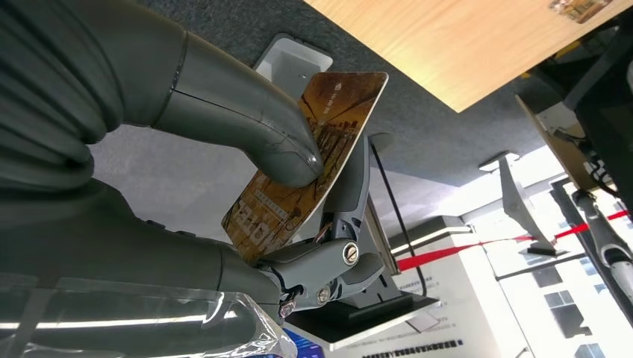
1. how far away is the point at (219, 209) from the camera in this shot
[A] 4.730 m
[B] 2.716 m
[B] 2.716 m
2. How far off is the point at (134, 170) from whoever took this picture?
[A] 1.842 m
[B] 3.493 m
[A] 1.842 m
3. Checking: how far is the point at (397, 32) from my camera right now?
[A] 0.232 m
[B] 0.486 m
[C] 0.703 m
[D] 0.335 m
[D] 0.335 m
4. I'd like the distance from the camera to the point at (426, 15).
[A] 0.325 m
[B] 0.167 m
[C] 1.233 m
[D] 0.633 m
[A] 0.325 m
5. I'm trying to figure out if the point at (278, 39) or the point at (458, 66) is closer to the camera. Which?
[A] the point at (458, 66)
[B] the point at (278, 39)
[A] the point at (458, 66)
